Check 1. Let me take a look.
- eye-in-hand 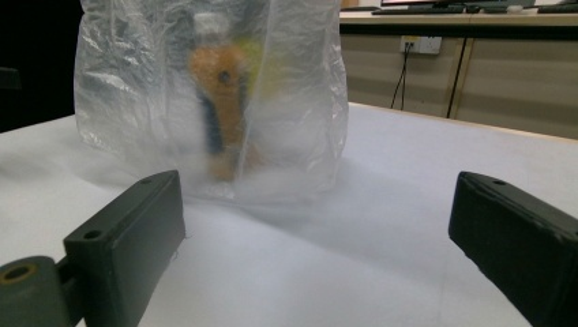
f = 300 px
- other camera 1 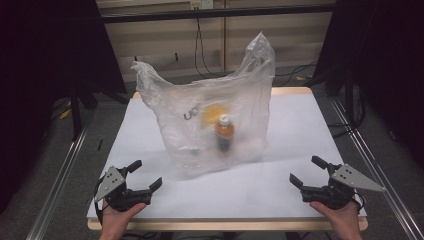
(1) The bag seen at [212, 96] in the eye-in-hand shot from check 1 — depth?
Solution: 27.6 cm.
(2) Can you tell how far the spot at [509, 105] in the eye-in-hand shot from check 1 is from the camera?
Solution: 127.0 cm.
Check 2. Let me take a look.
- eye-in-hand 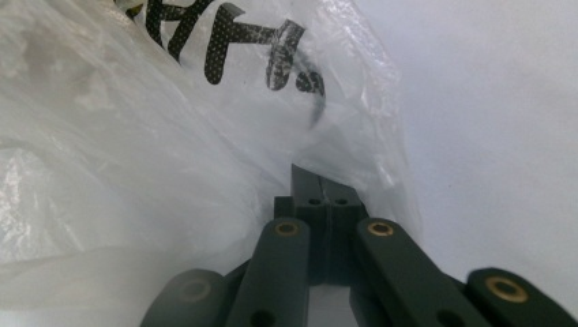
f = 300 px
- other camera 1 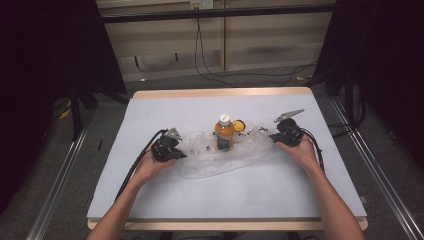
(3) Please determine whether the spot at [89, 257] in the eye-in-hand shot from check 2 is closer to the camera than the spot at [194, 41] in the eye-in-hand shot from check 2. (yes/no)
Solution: Yes.
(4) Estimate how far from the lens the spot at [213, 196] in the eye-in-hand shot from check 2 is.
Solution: 13.3 cm.
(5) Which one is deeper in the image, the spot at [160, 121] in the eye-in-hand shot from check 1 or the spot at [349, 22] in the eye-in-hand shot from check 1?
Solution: The spot at [349, 22] in the eye-in-hand shot from check 1.
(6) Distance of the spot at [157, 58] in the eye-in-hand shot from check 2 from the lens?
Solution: 16.0 cm.
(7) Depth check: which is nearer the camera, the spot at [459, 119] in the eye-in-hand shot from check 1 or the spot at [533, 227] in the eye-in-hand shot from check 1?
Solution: The spot at [533, 227] in the eye-in-hand shot from check 1.
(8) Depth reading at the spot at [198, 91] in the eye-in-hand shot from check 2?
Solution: 15.2 cm.
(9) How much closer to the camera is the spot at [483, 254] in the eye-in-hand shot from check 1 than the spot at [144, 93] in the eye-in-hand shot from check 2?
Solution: 7.7 cm.
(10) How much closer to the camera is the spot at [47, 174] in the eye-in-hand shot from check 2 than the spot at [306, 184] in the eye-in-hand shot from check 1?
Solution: 14.4 cm.
